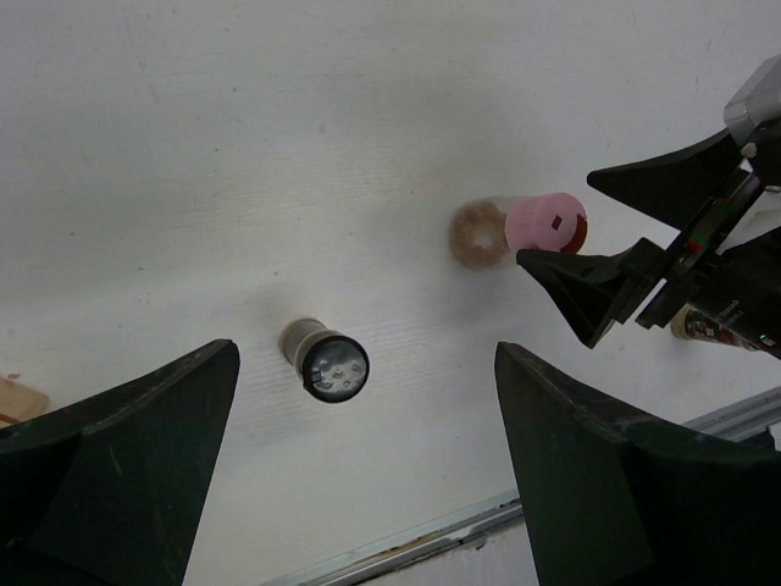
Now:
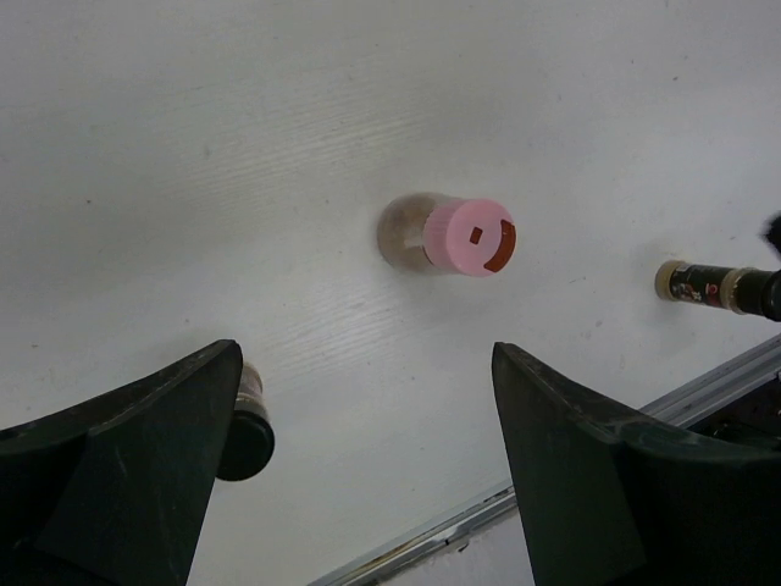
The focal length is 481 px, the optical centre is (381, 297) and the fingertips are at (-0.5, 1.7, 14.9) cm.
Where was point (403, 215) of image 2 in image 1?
[476, 215]
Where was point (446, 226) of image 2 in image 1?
[532, 213]
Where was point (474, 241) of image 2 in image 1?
[554, 227]
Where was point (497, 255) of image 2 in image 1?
[571, 242]
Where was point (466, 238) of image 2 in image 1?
[548, 223]
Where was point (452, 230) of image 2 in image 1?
[538, 216]
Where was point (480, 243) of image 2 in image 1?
[559, 230]
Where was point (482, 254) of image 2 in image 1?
[560, 239]
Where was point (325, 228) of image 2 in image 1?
[406, 216]
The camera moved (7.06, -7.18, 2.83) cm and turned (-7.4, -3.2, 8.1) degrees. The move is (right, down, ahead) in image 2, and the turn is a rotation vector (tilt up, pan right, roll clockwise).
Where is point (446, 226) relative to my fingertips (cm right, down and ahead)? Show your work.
Same point in image 1: (532, 213)
Lens distortion: small
Without the rotation = (532, 213) rotated by (7.4, 3.2, -8.1) degrees = (549, 121)
Disparity in y = 121 - 226 = -105 px
Pixels from centre = 121 - 297 = -176 px
Depth = (focal length * move down - pixels from centre * move ahead) / disparity = (481 * (-7.18) - (-176) * 2.83) / (-105) = (-3453.58 - (-498.08)) / (-105) = -2955.5 / (-105) = 28.1 cm
Right of the camera = (x - centre x) * depth / focal length = (446 - 381) * 28.1 / 481 = 3.8 cm
Down from the camera = (y - centre y) * depth / focal length = (226 - 297) * 28.1 / 481 = -4.1 cm
Offset = (right, down, depth) - fingertips = (3.8, -4.1, 28.1) - (-0.5, 1.7, 14.9) = (4.3, -5.8, 13.2) cm
Is that point where the fingertips would close? no
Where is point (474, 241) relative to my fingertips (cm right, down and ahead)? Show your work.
Same point in image 1: (554, 227)
Lens distortion: small
Without the rotation = (554, 227) rotated by (7.4, 3.2, -8.1) degrees = (574, 133)
Disparity in y = 133 - 241 = -108 px
Pixels from centre = 133 - 297 = -164 px
Depth = (focal length * move down - pixels from centre * move ahead) / disparity = (481 * (-7.18) - (-164) * 2.83) / (-108) = (-3453.58 - (-464.12)) / (-108) = -2989.46 / (-108) = 27.7 cm
Right of the camera = (x - centre x) * depth / focal length = (474 - 381) * 27.7 / 481 = 5.4 cm
Down from the camera = (y - centre y) * depth / focal length = (241 - 297) * 27.7 / 481 = -3.2 cm
Offset = (right, down, depth) - fingertips = (5.4, -3.2, 27.7) - (-0.5, 1.7, 14.9) = (5.9, -4.9, 12.8) cm
Is that point where the fingertips would close? no
